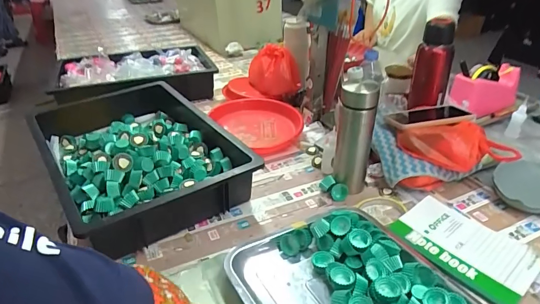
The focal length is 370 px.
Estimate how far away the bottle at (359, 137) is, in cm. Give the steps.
Endpoints: (368, 80), (349, 194)
Real size ≈ 21.4 cm
Apparent size = √((368 - 349)² + (194 - 80)²) = 116 px
Distance = focal length × real size / apparent size = 370 × 21.4 / 116 = 68.3 cm
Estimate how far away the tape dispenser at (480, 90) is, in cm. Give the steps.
Endpoints: (448, 99), (519, 83)
Real size ≈ 19.1 cm
Apparent size = √((519 - 448)² + (99 - 83)²) = 73 px
Distance = focal length × real size / apparent size = 370 × 19.1 / 73 = 96.8 cm
